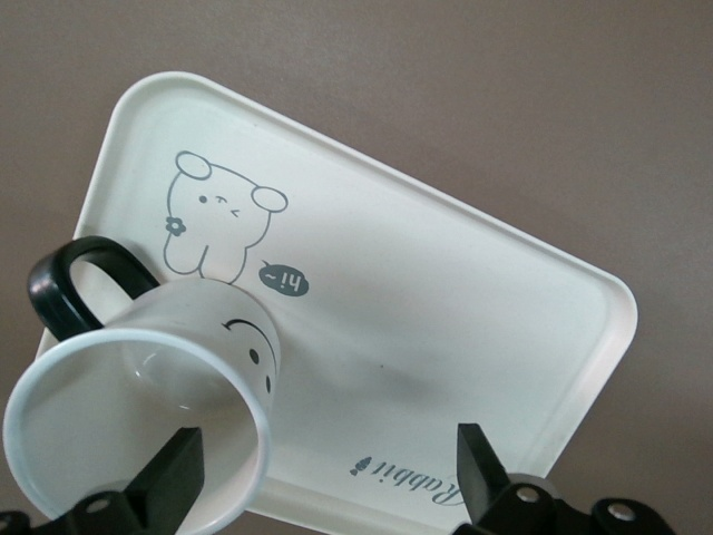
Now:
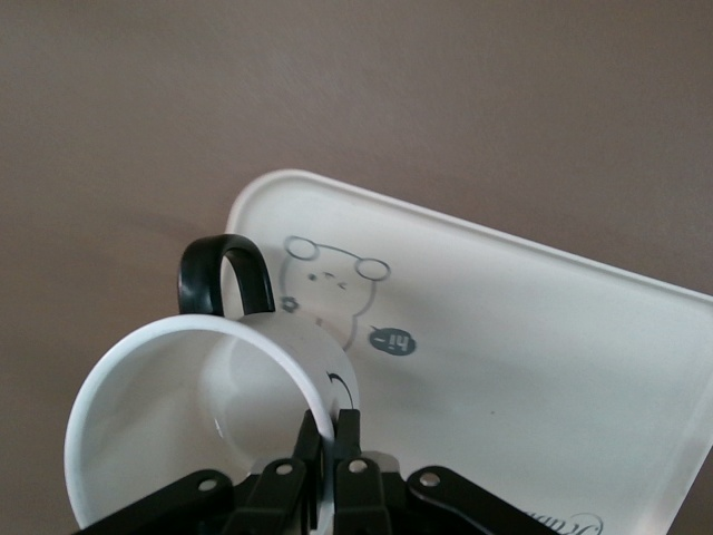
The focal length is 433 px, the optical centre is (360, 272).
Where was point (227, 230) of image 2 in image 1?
[109, 132]
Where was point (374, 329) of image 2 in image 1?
[266, 264]
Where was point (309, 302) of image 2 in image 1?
[197, 227]
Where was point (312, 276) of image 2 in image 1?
[203, 199]
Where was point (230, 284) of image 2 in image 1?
[106, 194]
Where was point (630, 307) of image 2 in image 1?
[528, 273]
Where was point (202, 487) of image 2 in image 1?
on the gripper
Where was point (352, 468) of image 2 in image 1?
on the gripper
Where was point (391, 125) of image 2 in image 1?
[305, 42]
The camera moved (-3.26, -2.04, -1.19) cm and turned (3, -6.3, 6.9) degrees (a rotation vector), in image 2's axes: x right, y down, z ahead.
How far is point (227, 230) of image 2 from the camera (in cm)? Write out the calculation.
Match in image 1: (109, 132)
Lens distortion: small
With the camera's turn undone = (109, 132) rotated by (-3, 6.3, -6.9) degrees = (159, 190)
Shift in x = 159 - 227 = -68 px
Pixels from centre = 159 - 360 = -201 px
Depth = (focal length * move right - pixels from centre * move ahead) / shift = (433 * (-3.26) - (-201) * (-1.19)) / (-68) = (-1411.58 - 239.19) / (-68) = -1650.77 / (-68) = 24.3 cm
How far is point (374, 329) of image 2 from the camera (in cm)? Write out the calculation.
Match in image 1: (266, 264)
Lens distortion: small
With the camera's turn undone = (266, 264) rotated by (-3, 6.3, -6.9) degrees = (316, 295)
Shift in x = 316 - 374 = -58 px
Pixels from centre = 316 - 360 = -44 px
Depth = (focal length * move right - pixels from centre * move ahead) / shift = (433 * (-3.26) - (-44) * (-1.19)) / (-58) = (-1411.58 - 52.36) / (-58) = -1463.94 / (-58) = 25.2 cm
